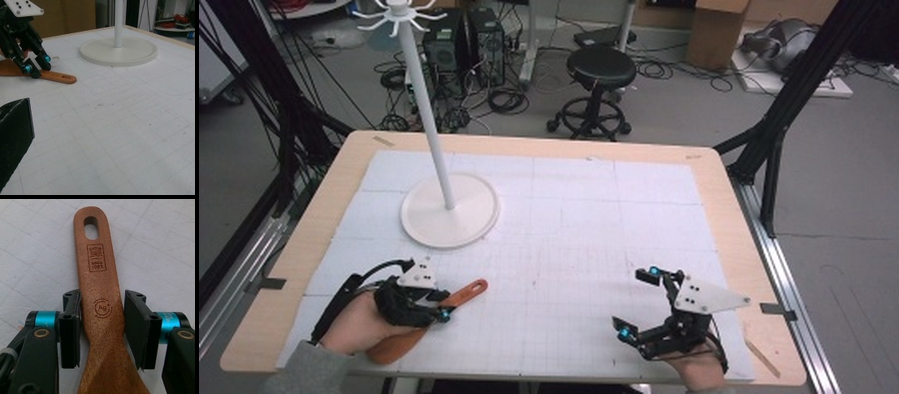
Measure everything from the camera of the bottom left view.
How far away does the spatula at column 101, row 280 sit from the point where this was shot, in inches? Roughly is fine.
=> 4 inches or so.
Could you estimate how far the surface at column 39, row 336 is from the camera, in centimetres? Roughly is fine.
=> The depth is 6 centimetres.
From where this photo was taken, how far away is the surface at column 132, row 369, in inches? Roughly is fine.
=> The surface at column 132, row 369 sits about 3 inches away.
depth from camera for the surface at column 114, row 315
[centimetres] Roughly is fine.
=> The depth is 9 centimetres.
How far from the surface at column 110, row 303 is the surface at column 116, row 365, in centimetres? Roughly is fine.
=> Best guess: 3 centimetres.
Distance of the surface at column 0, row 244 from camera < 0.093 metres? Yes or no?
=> No
